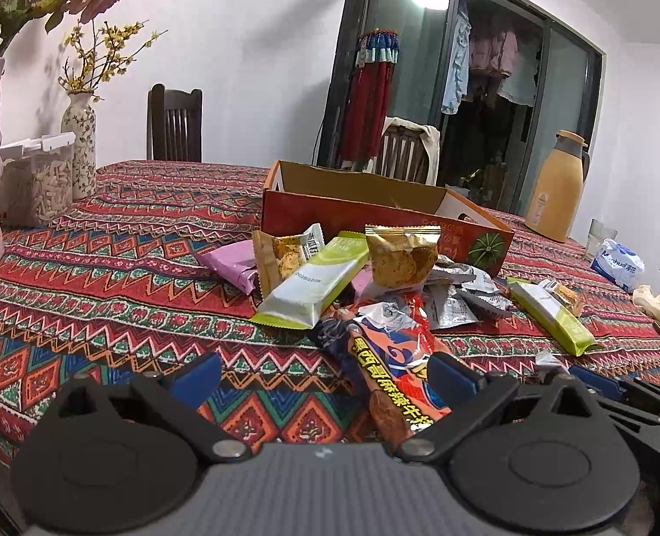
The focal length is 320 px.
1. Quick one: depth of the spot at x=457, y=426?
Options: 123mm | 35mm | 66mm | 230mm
66mm
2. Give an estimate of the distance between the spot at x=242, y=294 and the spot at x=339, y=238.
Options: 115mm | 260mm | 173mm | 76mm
115mm
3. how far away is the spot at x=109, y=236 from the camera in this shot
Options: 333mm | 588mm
333mm
